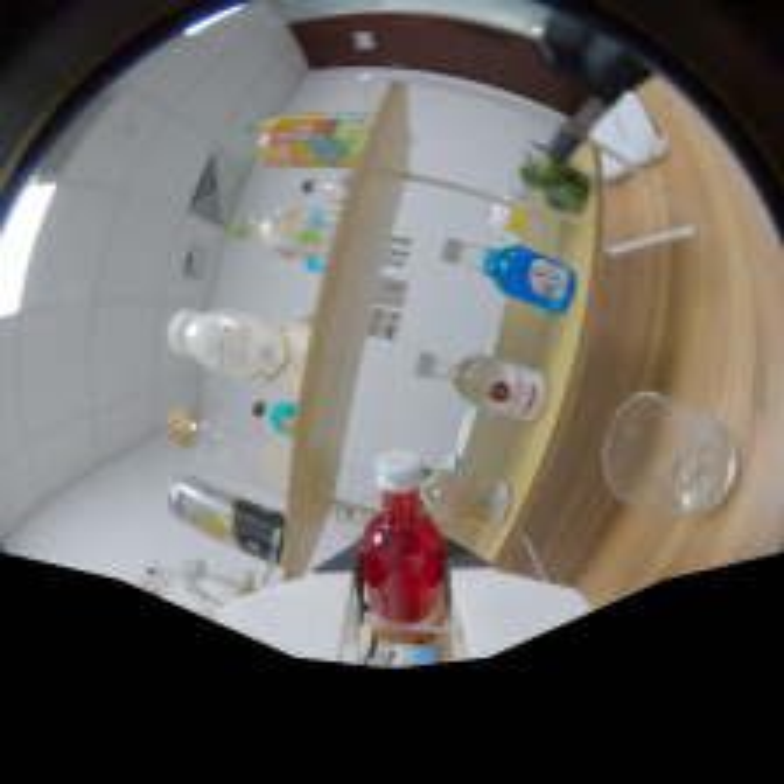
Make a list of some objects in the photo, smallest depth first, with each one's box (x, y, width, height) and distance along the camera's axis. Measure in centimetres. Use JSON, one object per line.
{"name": "blue liquid bottle", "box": [441, 238, 137, 77], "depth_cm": 18.2}
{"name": "pale yellow liquor bottle", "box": [416, 354, 134, 66], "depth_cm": 19.9}
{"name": "white plastic bottle", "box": [168, 312, 144, 80], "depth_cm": 20.2}
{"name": "wooden shelf", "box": [452, 147, 146, 417], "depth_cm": 20.7}
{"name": "wooden shelf", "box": [284, 84, 126, 497], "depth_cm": 20.8}
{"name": "glass bottle cork stopper", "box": [168, 406, 32, 42], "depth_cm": 23.5}
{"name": "black labeled bottle", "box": [168, 476, 119, 88], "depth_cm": 24.2}

